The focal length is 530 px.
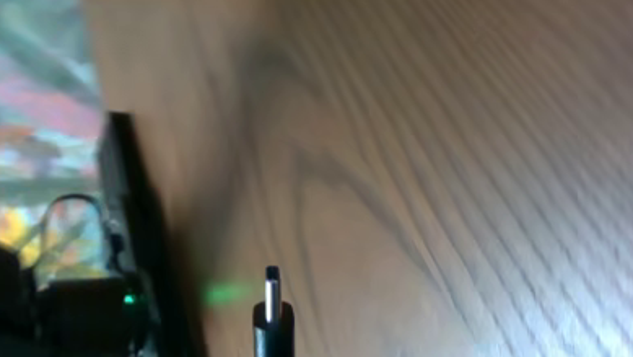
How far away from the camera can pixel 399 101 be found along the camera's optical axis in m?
0.214

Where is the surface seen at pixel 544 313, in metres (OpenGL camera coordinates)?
(0.067, -0.040, -0.160)

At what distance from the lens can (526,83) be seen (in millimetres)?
171

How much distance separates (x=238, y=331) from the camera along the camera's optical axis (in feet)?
1.002

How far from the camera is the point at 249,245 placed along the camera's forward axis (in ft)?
0.985

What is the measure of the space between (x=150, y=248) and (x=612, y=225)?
32.5 cm

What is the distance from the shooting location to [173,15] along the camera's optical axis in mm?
414

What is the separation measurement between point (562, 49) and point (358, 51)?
9.0 cm

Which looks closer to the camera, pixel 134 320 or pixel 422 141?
pixel 422 141

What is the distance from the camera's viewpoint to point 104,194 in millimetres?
457

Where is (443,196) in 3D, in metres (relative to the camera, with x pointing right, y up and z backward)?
(0.044, -0.007, -0.194)

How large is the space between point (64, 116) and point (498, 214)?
0.894 m

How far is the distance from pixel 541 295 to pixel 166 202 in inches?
12.12

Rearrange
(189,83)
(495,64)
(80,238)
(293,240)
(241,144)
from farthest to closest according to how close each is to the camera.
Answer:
1. (80,238)
2. (189,83)
3. (241,144)
4. (293,240)
5. (495,64)

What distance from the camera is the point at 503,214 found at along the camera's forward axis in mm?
174

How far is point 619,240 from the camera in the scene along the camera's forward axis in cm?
14.6

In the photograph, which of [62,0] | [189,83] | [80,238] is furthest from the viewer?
[80,238]

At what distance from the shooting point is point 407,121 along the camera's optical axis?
8.26 inches

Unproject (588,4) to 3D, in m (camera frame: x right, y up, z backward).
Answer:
(0.075, 0.048, -0.158)

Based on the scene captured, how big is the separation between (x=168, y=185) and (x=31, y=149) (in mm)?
665

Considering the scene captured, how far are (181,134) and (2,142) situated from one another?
0.686 m

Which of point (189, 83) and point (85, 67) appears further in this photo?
point (85, 67)
